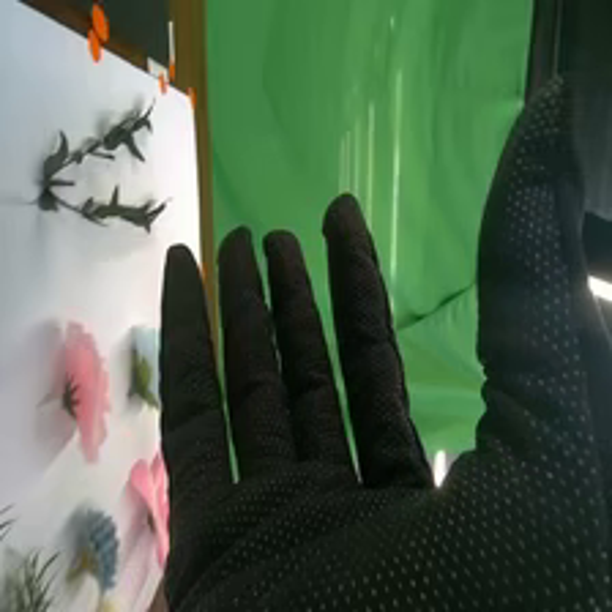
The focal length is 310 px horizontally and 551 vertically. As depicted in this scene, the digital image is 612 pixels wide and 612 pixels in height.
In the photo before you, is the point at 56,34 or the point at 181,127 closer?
the point at 56,34

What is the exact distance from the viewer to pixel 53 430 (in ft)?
0.646

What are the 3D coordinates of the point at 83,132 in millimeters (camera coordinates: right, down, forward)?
(-165, -70, 223)

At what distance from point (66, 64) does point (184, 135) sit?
0.191 m

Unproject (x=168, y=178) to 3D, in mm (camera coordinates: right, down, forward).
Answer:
(-162, -81, 353)

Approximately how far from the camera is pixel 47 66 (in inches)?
7.59

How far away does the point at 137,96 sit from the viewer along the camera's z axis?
0.293m

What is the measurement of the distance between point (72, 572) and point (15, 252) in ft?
0.419

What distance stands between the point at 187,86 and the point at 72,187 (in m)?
0.226

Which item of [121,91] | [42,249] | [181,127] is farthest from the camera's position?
[181,127]

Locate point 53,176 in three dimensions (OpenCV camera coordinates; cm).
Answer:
(-16.5, -4.6, 19.7)

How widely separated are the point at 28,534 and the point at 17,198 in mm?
110

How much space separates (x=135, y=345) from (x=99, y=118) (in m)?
0.114

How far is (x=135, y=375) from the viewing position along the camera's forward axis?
286 millimetres

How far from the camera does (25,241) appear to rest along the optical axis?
7.02 inches

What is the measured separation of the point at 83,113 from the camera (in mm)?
223

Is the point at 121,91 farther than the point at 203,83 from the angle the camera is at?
No

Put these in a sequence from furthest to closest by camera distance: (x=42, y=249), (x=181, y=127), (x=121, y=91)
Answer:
1. (x=181, y=127)
2. (x=121, y=91)
3. (x=42, y=249)

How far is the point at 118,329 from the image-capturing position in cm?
26.3

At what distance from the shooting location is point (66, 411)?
0.676 ft

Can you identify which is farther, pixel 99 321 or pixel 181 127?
pixel 181 127

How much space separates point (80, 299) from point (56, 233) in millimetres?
31

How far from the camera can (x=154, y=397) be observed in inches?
11.32
